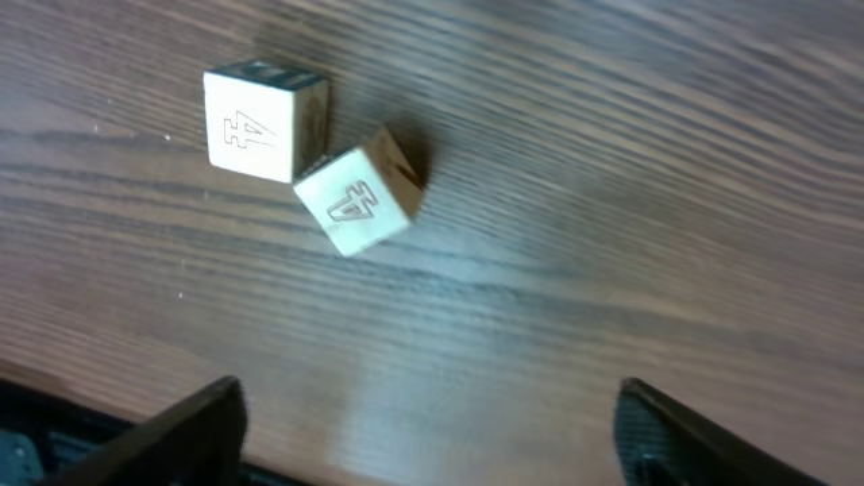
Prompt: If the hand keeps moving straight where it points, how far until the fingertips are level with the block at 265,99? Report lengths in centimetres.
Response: 6.4 cm

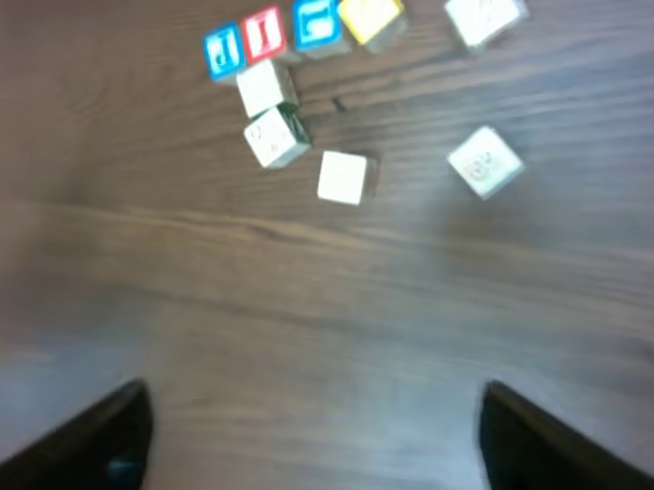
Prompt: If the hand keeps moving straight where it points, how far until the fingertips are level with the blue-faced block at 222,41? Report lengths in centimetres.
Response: 26.7 cm

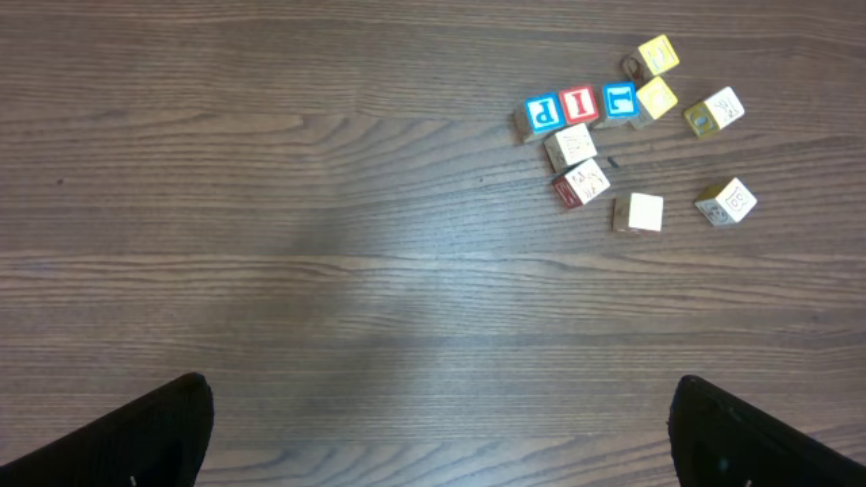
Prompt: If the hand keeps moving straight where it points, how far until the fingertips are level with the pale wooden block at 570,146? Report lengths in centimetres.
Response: 30.5 cm

